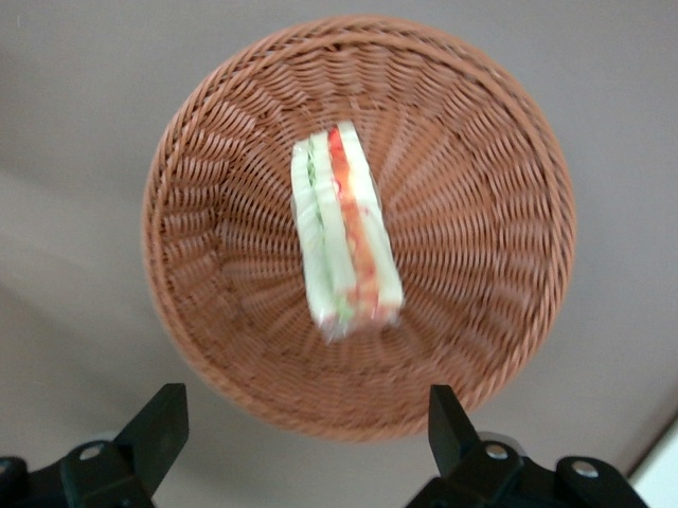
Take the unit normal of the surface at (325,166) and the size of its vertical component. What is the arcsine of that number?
37°.
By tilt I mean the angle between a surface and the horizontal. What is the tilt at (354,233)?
50°.
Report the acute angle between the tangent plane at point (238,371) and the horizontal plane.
59°.
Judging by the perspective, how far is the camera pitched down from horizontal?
76°.
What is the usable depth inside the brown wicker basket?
5 cm.
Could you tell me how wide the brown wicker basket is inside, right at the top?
27 cm.
